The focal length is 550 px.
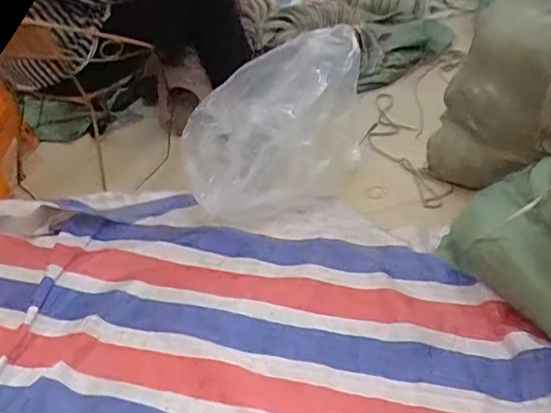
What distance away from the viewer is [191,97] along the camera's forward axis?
150.6 centimetres

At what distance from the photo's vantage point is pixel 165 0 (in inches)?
54.32

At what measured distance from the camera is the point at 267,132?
3.750 feet

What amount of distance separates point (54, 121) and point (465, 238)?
4.018 ft

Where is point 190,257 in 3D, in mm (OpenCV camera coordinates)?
(-183, 111, 1189)

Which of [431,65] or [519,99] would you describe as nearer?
[519,99]

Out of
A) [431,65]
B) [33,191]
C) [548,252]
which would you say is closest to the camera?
[548,252]

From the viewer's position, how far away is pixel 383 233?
1185 millimetres

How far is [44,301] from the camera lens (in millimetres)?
1130

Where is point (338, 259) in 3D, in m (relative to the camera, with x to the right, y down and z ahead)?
(0.130, 0.109, 1.134)

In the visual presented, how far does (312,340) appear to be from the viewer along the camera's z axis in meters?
1.01

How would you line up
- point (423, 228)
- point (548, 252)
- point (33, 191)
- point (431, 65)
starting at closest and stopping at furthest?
point (548, 252) < point (423, 228) < point (33, 191) < point (431, 65)

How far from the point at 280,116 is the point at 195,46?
0.47 metres

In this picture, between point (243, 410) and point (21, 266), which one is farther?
point (21, 266)

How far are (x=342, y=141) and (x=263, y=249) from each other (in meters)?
0.34

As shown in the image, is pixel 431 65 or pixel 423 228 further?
pixel 431 65

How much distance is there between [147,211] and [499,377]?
2.658 ft

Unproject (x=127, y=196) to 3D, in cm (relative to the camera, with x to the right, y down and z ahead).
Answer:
(-35.2, -2.4, 131.1)

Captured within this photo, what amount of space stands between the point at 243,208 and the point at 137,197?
269 millimetres

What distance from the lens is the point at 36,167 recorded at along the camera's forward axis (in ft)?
5.07

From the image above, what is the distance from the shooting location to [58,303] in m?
1.12

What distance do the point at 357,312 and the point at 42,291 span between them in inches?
25.49

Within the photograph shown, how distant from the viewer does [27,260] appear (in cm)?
126.9
